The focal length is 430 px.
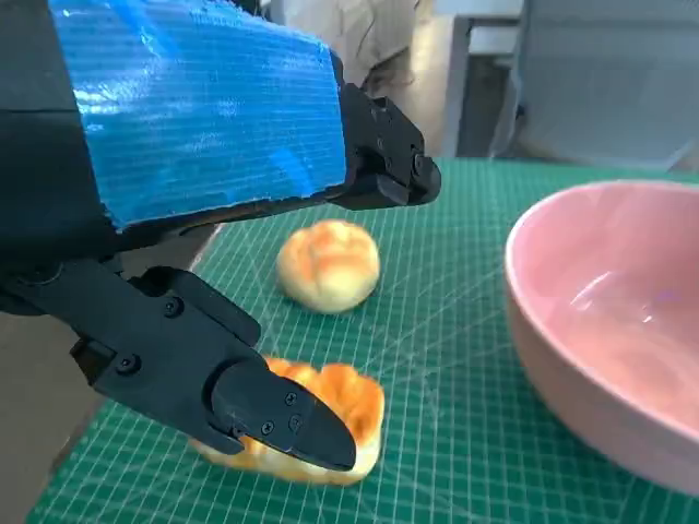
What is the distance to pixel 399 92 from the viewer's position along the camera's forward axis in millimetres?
2470

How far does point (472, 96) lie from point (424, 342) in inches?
46.35

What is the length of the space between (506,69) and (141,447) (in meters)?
1.211

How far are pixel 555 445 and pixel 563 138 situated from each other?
94.7 centimetres

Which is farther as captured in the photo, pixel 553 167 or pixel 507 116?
pixel 507 116

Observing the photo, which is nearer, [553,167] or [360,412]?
[360,412]

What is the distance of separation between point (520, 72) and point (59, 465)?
1.094 metres

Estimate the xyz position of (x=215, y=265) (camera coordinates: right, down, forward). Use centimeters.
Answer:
(-11.6, 0.1, 37.4)

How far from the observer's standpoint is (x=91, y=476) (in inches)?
9.44

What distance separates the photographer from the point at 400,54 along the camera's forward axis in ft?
9.694

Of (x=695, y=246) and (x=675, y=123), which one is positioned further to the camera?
(x=675, y=123)

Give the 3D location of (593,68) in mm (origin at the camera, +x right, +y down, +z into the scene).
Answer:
(524, -420, 905)

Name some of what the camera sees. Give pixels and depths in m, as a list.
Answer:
- pink bowl [611, 328]: 0.286 m
- round roll [327, 265]: 0.309 m

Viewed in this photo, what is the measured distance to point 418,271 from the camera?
362 millimetres

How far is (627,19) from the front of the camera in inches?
32.99

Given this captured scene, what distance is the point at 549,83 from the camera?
0.970 metres

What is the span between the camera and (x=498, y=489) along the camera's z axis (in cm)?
23.0

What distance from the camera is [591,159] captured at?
995 mm
